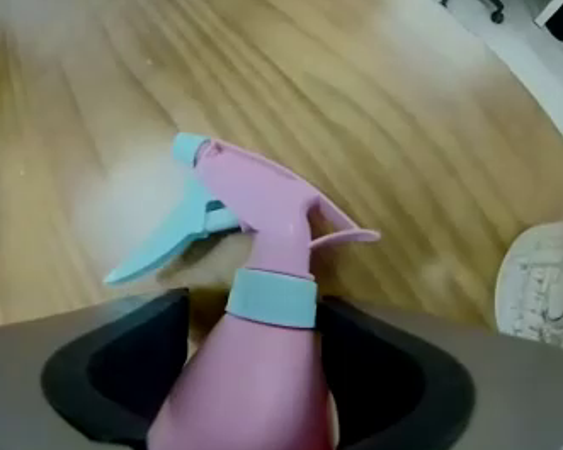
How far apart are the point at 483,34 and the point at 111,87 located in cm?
150.2

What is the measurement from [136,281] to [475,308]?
159mm

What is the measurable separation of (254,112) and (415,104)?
3.17 inches

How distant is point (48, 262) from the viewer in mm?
113

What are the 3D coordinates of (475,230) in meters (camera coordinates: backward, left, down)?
(-0.108, -0.091, 0.006)

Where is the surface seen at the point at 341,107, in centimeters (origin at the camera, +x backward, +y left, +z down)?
(-11.2, -2.9, -5.4)

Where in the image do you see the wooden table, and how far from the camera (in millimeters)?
[232, 45], 115 millimeters

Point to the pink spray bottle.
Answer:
[249, 416]

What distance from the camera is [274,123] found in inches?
4.43

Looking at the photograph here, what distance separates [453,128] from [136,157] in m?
0.16

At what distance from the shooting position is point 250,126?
113 millimetres

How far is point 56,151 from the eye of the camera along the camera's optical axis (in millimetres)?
116

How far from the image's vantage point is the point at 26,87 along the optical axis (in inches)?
4.69

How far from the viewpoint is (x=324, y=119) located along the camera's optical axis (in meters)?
0.11

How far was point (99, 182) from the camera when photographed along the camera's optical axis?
0.11 meters

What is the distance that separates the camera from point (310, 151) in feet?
0.37
